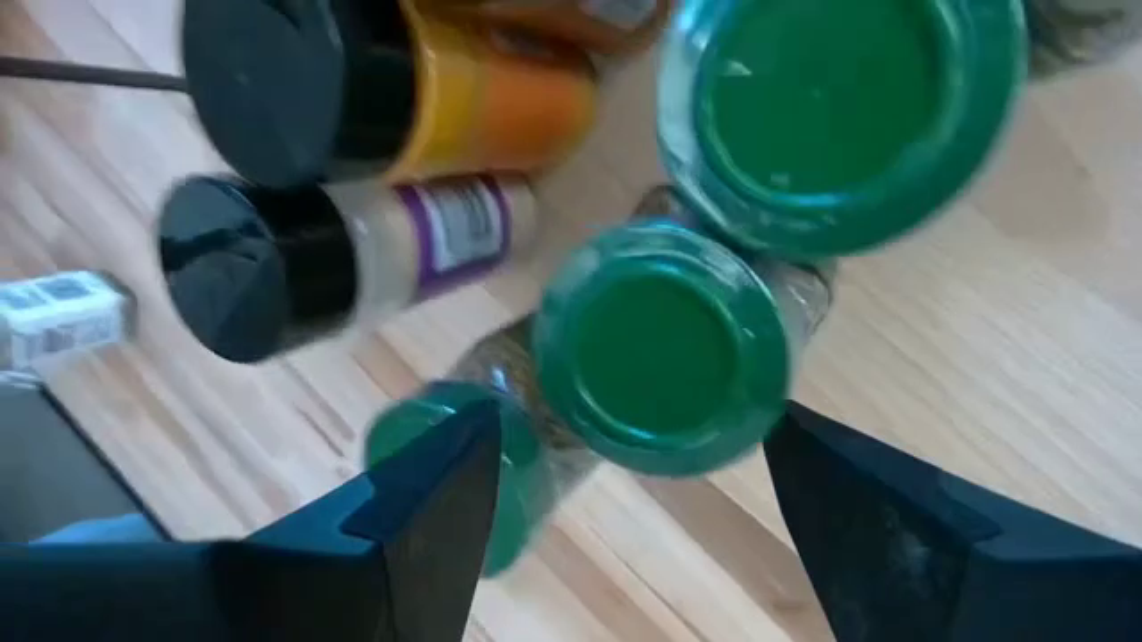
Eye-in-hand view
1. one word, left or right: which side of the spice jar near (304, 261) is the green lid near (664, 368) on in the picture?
right
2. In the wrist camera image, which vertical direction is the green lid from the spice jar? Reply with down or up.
down
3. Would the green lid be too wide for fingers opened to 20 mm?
Yes.
